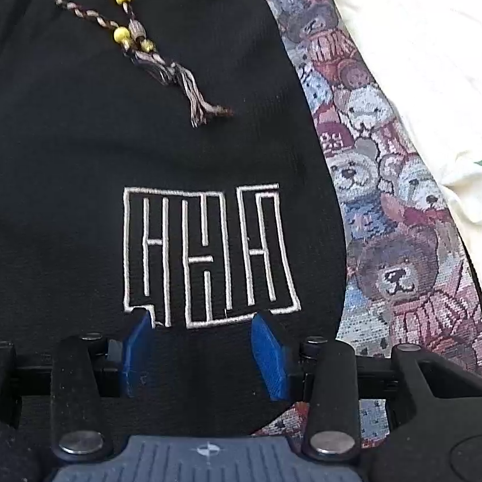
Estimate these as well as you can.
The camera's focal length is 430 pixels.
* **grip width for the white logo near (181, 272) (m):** 0.082
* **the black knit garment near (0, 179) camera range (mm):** 239
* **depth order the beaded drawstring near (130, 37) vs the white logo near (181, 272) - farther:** beaded drawstring
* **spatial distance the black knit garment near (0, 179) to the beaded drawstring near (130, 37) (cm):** 13.6
